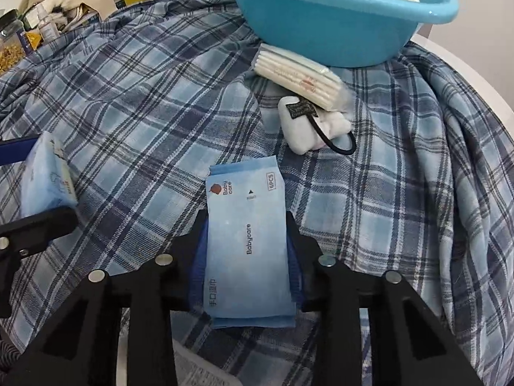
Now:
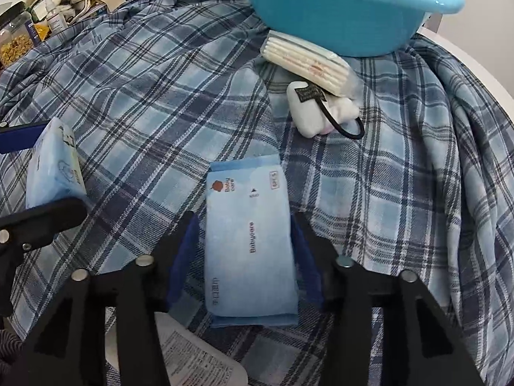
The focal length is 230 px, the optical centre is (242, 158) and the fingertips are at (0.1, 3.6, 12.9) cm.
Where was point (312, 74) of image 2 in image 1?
[303, 89]
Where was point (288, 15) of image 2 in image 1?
[279, 26]
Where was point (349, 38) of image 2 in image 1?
[341, 49]
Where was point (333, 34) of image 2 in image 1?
[325, 45]
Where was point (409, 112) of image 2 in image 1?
[402, 124]
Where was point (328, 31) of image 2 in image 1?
[320, 42]
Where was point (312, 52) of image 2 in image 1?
[303, 66]
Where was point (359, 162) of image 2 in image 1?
[350, 177]
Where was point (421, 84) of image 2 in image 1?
[414, 94]
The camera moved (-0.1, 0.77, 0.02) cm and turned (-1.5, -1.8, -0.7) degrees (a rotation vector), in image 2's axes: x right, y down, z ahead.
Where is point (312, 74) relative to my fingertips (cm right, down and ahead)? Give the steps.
In image 1: (303, 89)
Lens distortion: small
Without the rotation = (303, 89) rotated by (1.5, 1.8, 0.7) degrees = (312, 83)
Parallax in y = 83 - 74 = 9 px, too small to triangulate
Depth by eye ~ 15.2 cm
Right of the camera ~ 5.0 cm
Down from the camera ~ -6.0 cm
Offset = (right, down, depth) - fingertips = (5.0, -6.0, 15.2) - (0.1, 3.6, 12.9) = (4.9, -9.6, 2.3) cm
Is that point where the fingertips would close? no
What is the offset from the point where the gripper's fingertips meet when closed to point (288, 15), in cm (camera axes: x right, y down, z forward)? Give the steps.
In image 1: (279, 26)
Lens distortion: too large to triangulate
Depth by eye ~ 18.5 cm
Right of the camera ~ 4.4 cm
Down from the camera ~ -13.7 cm
Offset = (right, down, depth) - fingertips = (4.4, -13.7, 18.5) - (0.1, 3.6, 12.9) = (4.3, -17.3, 5.6) cm
Is that point where the fingertips would close? no
